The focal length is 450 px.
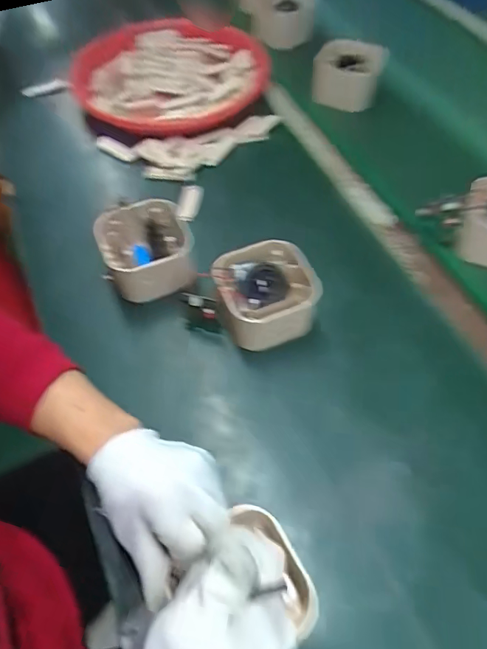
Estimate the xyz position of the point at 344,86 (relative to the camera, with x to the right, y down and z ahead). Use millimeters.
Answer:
(156, -368, 700)

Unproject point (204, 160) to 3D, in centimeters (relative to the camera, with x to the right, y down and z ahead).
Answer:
(-5.4, -23.1, 63.6)

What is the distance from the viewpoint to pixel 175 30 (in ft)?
2.673

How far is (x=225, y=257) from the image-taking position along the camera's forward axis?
1.522 feet

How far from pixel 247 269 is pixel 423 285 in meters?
0.201

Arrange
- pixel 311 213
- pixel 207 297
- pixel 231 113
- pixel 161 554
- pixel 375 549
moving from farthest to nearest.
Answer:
pixel 231 113, pixel 311 213, pixel 207 297, pixel 375 549, pixel 161 554

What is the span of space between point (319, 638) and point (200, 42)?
2.825ft

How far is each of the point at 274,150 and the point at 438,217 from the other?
0.845ft

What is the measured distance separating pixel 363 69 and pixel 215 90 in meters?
0.234

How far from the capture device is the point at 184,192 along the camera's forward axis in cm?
61.0

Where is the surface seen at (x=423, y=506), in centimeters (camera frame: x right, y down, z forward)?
(15.6, 15.7, 39.1)

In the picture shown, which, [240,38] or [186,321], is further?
[240,38]

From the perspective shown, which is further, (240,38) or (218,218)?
(240,38)

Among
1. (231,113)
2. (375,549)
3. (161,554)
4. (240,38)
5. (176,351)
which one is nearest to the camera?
(161,554)

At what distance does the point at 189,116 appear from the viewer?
0.672 meters

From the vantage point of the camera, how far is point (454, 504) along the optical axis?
1.283 feet

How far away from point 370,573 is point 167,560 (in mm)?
164

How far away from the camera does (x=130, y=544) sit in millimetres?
319

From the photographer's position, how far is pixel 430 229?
0.544m

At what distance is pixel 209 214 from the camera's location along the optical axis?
617mm

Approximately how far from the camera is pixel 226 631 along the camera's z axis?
21.6 centimetres

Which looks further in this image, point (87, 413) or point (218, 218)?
point (218, 218)

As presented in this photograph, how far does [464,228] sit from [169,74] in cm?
56.3
